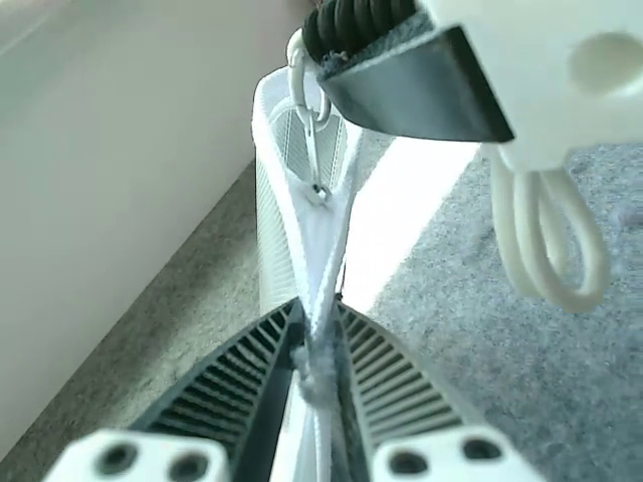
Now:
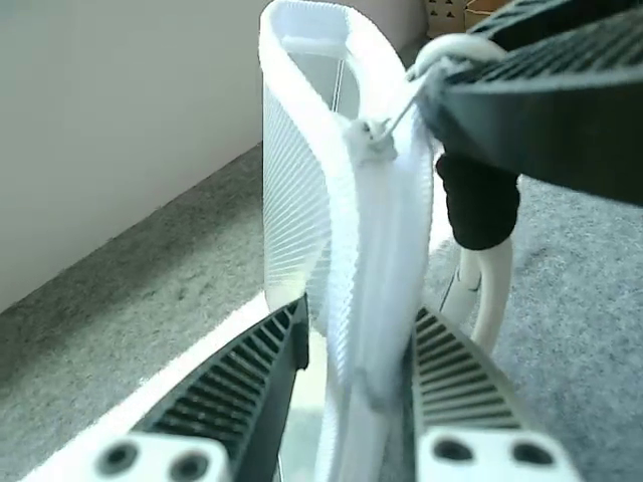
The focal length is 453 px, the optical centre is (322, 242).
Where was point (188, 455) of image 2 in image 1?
on the gripper
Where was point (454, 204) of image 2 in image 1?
moved
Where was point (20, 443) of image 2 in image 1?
out of view
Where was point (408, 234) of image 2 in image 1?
moved
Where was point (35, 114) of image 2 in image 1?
out of view
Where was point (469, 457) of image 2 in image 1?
on the gripper
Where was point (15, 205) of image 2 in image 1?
out of view
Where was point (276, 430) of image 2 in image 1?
on the gripper
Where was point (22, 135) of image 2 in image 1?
out of view
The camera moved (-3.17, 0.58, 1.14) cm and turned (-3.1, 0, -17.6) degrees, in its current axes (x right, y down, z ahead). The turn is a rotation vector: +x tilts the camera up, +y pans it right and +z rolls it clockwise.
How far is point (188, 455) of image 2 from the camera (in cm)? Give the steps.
Match in image 1: it moves with the camera, so can't triangulate
Depth by eye ≈ 7.4 cm
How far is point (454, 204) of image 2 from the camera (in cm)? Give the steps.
Match in image 1: it moved, so can't triangulate
Depth by eye ≈ 11.7 cm
